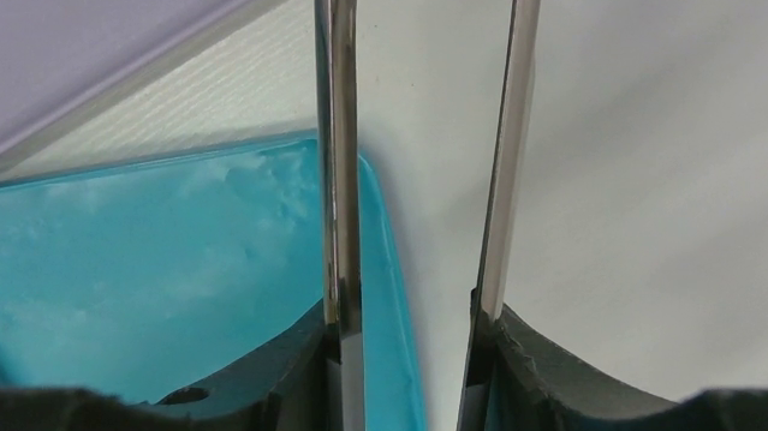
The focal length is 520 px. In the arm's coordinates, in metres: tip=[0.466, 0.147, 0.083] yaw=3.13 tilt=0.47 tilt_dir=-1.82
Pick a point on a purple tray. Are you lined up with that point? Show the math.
Purple tray: pixel (41, 23)
Where the gripper would land: (391, 209)
Gap right in the image ≈ -0.114 m
Gap up in the image ≈ 0.072 m
Image right, in the arm's axes = (cos(yaw), sin(yaw)) = (cos(3.13), sin(3.13)) = (-1.000, 0.012)
Image up, in the arm's axes = (-sin(yaw), cos(yaw)) = (-0.012, -1.000)
Move = gap right × image right + gap up × image up = -0.114 × (-1.000, 0.012) + 0.072 × (-0.012, -1.000) = (0.113, -0.073) m
New position = tip + move = (0.466, 0.147) + (0.113, -0.073) = (0.579, 0.074) m
Distance to move = √(0.113² + (-0.073)²) = 0.135 m
Lined up (within 0.02 m)? 0.135 ≥ 0.02, so no
